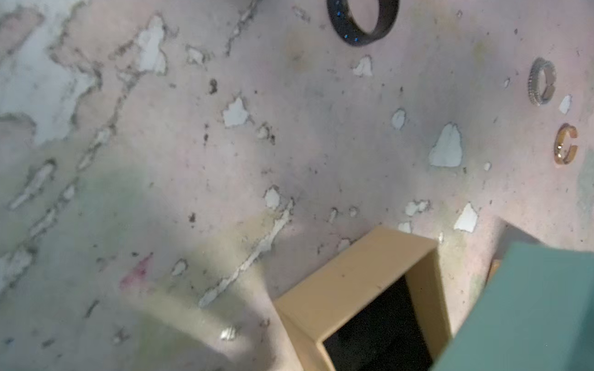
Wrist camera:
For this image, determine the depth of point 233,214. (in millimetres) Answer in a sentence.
From the viewpoint of this photo, point 233,214 is 85 millimetres away.
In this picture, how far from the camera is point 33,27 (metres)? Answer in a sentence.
The distance from the camera to point 33,27 is 0.059 metres.
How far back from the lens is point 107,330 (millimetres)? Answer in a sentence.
From the lens, point 107,330 is about 70 millimetres away.
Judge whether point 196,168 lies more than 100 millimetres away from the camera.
No.
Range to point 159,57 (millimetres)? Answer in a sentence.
In camera coordinates, point 159,57 has a depth of 72 millimetres.
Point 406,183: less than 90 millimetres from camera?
No.
